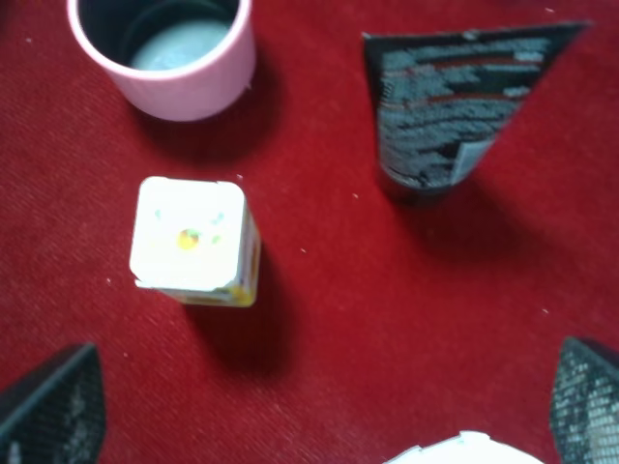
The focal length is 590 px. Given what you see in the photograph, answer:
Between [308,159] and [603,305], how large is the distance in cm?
16.8

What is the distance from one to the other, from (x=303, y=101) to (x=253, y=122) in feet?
0.097

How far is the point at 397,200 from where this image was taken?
31.0 cm

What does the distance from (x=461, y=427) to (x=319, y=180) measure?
143mm

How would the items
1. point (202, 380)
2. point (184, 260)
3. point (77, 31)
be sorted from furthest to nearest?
point (202, 380) > point (77, 31) > point (184, 260)

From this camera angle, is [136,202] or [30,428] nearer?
[30,428]

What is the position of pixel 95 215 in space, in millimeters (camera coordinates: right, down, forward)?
(-114, -9, 313)

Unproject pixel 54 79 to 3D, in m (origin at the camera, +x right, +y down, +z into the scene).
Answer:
(-0.143, -0.085, 0.331)

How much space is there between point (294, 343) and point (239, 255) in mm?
82

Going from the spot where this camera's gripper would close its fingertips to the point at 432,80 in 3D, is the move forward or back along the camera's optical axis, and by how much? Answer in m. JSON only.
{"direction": "forward", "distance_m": 0.098}

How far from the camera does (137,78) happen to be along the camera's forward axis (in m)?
0.268

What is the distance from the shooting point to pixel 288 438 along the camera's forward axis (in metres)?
0.285

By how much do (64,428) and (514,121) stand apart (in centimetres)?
28.2

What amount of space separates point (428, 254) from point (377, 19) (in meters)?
0.139

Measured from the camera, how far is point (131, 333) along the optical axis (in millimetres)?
298

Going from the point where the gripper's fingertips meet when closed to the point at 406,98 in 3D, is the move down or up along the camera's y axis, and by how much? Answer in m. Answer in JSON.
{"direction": "up", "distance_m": 0.081}

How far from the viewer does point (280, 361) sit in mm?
294

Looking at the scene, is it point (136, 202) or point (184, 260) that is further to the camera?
point (136, 202)

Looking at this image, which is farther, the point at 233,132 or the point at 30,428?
the point at 233,132

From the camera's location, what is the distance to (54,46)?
1.102 ft

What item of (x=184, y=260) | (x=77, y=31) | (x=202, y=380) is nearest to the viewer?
(x=184, y=260)

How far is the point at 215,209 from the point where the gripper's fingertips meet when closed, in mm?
125

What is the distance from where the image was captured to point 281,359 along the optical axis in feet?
0.964

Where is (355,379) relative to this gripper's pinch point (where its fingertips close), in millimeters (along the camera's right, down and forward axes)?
(19, 42, 171)

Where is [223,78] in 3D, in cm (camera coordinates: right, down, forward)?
(-4.3, -7.6, 29.3)

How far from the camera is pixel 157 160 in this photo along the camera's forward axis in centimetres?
32.0

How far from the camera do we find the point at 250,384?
29.1 cm
